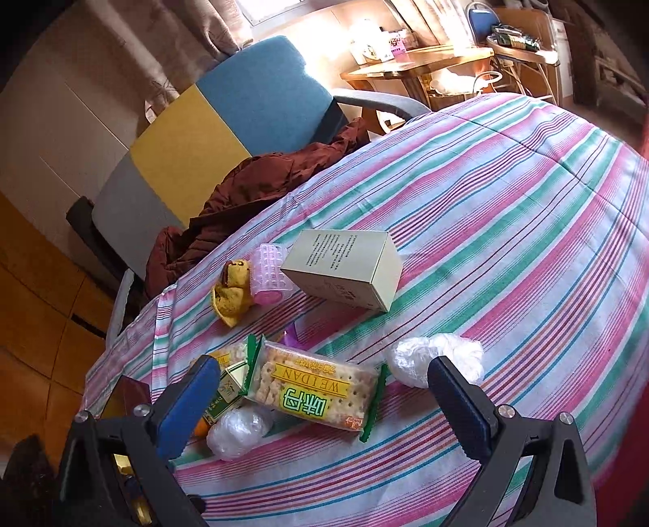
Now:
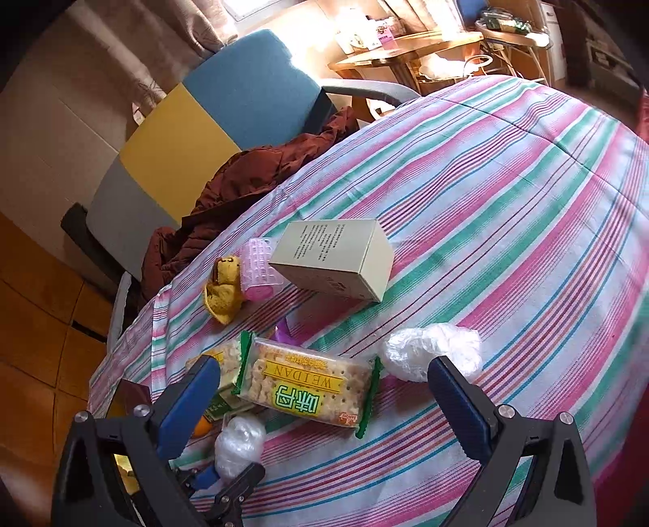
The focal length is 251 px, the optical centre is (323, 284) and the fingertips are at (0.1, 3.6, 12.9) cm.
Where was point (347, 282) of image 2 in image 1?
[358, 291]
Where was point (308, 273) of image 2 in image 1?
[319, 281]
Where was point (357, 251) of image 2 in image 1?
[369, 262]
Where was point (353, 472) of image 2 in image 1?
[356, 475]
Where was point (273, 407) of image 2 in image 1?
[280, 409]
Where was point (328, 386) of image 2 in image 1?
[335, 390]
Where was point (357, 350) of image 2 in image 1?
[364, 356]
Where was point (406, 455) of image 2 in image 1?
[408, 460]
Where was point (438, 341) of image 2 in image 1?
[444, 350]
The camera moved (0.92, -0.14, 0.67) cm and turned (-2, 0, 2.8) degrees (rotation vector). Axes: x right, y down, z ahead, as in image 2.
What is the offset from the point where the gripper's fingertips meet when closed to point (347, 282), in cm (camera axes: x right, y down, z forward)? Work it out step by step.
Match in image 1: (358, 291)
Lens distortion: small
Corrected for the turn = (358, 291) rotated by (2, 0, -2.8) degrees = (358, 281)
Parallax in x = 358 − 347 = 11 px
Pixels from centre = 358 − 323 = 35 px
Depth = (focal length × move right − pixels from centre × move ahead) / parallax = (251 × 0.92 − 35 × 0.67) / 11 = (230.92 − 23.45) / 11 = 207.47 / 11 = 18.9 cm
Right of the camera = (x − centre x) × depth / focal length = (347 − 323) × 18.9 / 251 = 1.8 cm
Down from the camera = (y − centre y) × depth / focal length = (282 − 284) × 18.9 / 251 = -0.2 cm
From the fingertips = (right, down, depth) − fingertips = (1.8, -0.2, 18.9) − (0.1, 3.6, 12.9) = (1.7, -3.8, 6.0) cm
Would the fingertips close on that exact spot? no
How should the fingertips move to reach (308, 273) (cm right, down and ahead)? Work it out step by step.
Match in image 1: (319, 281)
Lens distortion: too large to triangulate
Depth by eye ≈ 21.5 cm
Right of the camera = (x − centre x) × depth / focal length = (308 − 323) × 21.5 / 251 = -1.3 cm
Down from the camera = (y − centre y) × depth / focal length = (273 − 284) × 21.5 / 251 = -0.9 cm
From the fingertips = (right, down, depth) − fingertips = (-1.3, -0.9, 21.5) − (0.1, 3.6, 12.9) = (-1.4, -4.5, 8.6) cm
Would the fingertips close on that exact spot? no
